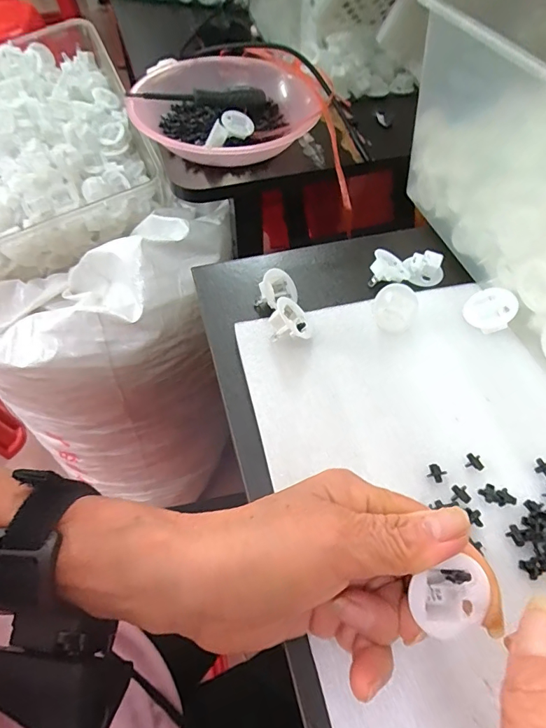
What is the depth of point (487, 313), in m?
0.295
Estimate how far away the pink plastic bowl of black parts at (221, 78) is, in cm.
45.1
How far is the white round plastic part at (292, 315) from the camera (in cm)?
29.6
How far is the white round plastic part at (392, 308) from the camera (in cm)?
30.4
